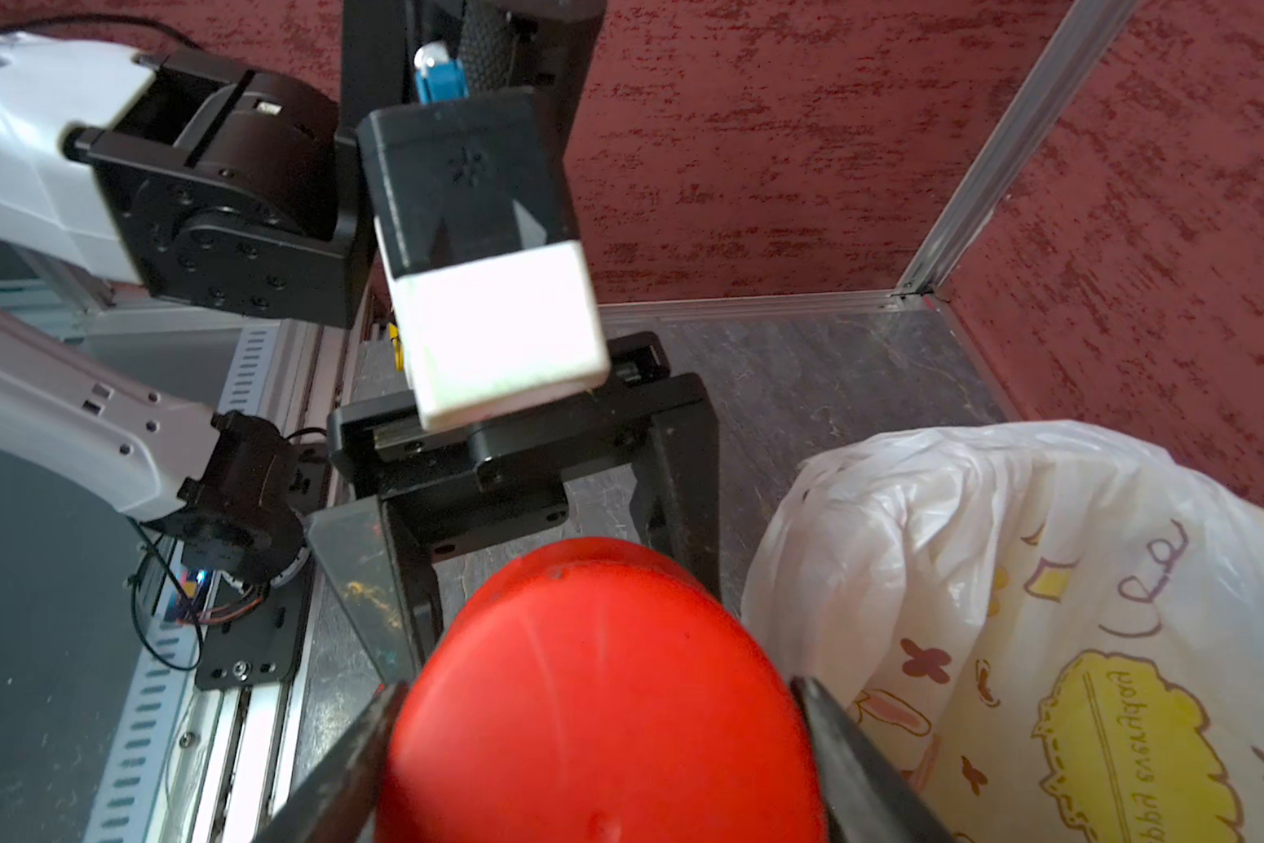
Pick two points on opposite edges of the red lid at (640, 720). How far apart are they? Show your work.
True size ≈ 5.7 cm
Edge pixels: (398, 722), (801, 720)
Apparent size = sqrt((801 - 398)^2 + (722 - 720)^2) = 403 px
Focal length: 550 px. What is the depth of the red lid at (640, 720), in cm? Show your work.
Depth = focal length * true size / apparent size = 550 * 5.7 / 403 = 7.8 cm
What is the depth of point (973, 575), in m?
0.216
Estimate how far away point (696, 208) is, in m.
0.633
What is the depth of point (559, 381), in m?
0.083
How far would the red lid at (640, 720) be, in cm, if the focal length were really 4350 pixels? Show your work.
Depth = focal length * true size / apparent size = 4350 * 5.7 / 403 = 61.5 cm
